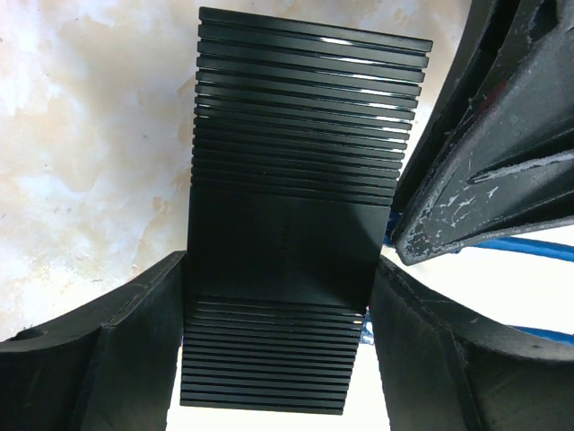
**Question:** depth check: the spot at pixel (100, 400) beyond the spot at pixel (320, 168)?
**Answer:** No.

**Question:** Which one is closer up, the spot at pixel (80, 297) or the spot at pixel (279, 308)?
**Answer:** The spot at pixel (279, 308).

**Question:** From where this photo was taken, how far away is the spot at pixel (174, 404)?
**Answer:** Roughly 219mm.

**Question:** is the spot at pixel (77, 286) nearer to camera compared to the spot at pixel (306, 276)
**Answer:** No.

